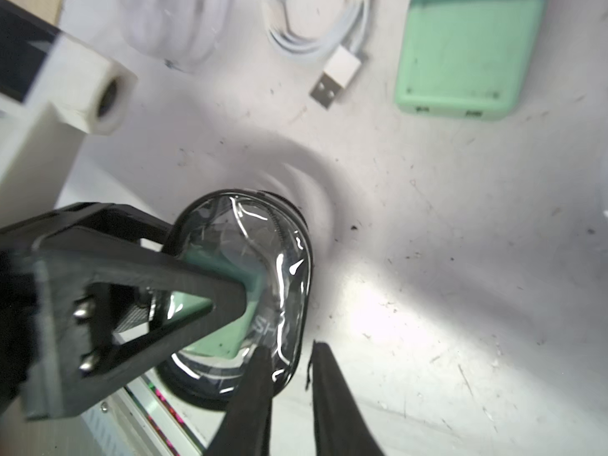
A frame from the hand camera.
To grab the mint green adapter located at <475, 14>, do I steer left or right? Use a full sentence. The side of the gripper that the mint green adapter located at <475, 14> is on is the right.
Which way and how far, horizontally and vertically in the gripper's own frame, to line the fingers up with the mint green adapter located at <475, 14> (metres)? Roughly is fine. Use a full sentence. The alignment correction needed for the mint green adapter located at <475, 14> in the gripper's own frame is 0.06 m to the right and 0.10 m up.
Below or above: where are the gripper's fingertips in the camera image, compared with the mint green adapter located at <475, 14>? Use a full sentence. The gripper's fingertips appear below the mint green adapter located at <475, 14> in the camera image.
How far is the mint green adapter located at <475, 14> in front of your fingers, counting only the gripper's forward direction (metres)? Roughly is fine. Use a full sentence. Along the gripper's pointing direction, the mint green adapter located at <475, 14> lies ahead of the fingertips by 0.05 m.
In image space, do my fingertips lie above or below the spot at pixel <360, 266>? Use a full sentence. In the picture, the fingertips are below the spot at pixel <360, 266>.
